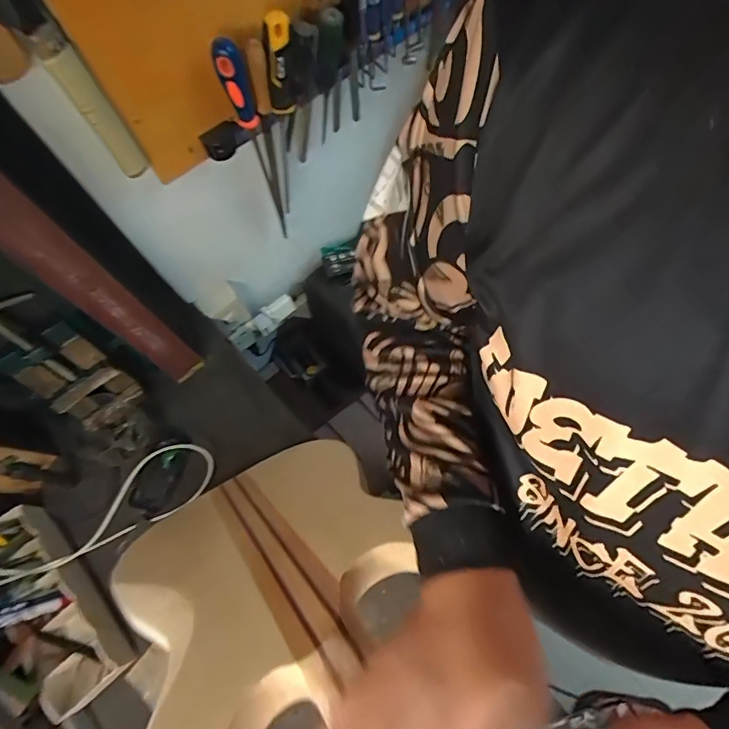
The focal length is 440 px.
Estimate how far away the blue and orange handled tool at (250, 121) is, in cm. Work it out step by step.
Opposite edges: (216, 37), (287, 236)
True size parallel to the image plane: about 28.8 cm
Size in pixels = sqrt((287 - 216)^2 + (236 - 37)^2) = 211 px
Depth = focal length * true size / size in pixels = 440 * 28.8 / 211 = 60.1 cm
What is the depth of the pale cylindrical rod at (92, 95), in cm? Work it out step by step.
Opposite edges: (37, 30), (144, 171)
True size parallel to the image plane: about 18.1 cm
Size in pixels = sqrt((144 - 37)^2 + (171 - 30)^2) = 177 px
Depth = focal length * true size / size in pixels = 440 * 18.1 / 177 = 45.0 cm
